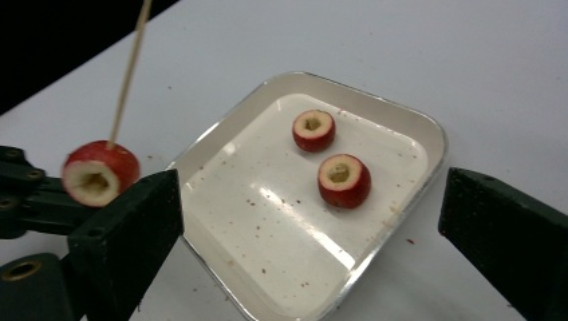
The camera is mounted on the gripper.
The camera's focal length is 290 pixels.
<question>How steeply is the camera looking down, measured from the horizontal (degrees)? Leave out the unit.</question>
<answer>49</answer>
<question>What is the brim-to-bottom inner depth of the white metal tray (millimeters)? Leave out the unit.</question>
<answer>15</answer>
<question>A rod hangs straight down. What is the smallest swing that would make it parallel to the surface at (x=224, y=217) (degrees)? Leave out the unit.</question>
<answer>89</answer>
